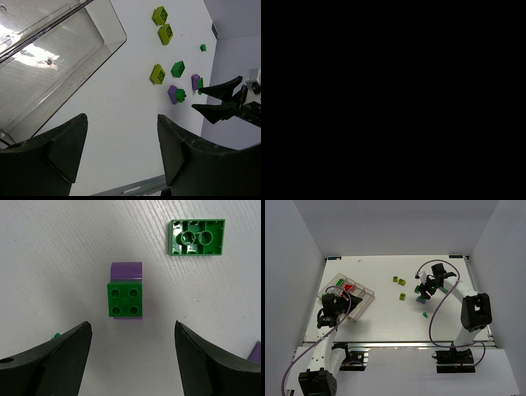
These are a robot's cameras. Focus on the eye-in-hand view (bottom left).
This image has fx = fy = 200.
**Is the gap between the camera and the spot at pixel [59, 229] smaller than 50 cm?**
Yep

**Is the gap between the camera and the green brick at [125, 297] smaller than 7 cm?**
Nope

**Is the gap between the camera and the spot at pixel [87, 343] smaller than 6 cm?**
Nope

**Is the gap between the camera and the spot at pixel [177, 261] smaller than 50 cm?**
Yep

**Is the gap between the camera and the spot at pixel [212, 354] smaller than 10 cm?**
Yep

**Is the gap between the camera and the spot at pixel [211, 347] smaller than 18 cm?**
Yep

